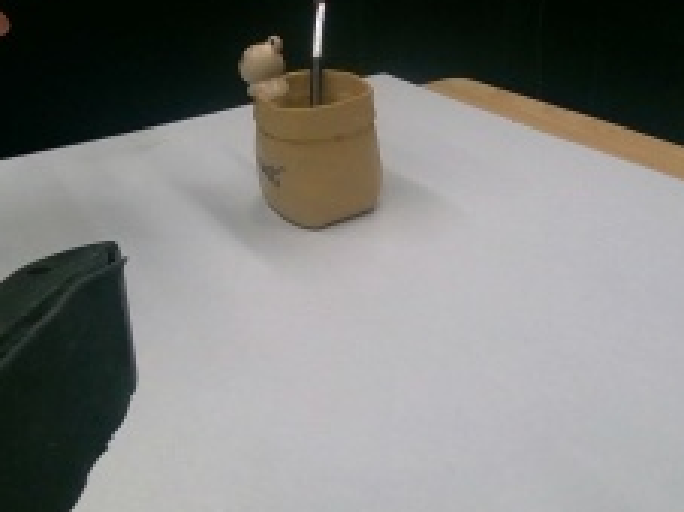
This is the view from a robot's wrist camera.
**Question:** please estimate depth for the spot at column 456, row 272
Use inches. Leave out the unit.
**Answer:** 13.7

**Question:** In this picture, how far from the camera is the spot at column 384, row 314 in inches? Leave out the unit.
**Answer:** 12.7

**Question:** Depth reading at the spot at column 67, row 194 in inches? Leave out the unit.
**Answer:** 18.5

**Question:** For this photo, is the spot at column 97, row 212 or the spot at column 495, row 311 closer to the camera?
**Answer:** spot at column 495, row 311

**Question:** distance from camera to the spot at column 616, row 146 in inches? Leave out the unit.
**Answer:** 20.7

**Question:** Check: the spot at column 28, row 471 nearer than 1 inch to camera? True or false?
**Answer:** False.

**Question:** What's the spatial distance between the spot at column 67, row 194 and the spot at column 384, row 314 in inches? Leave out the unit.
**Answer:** 10.5

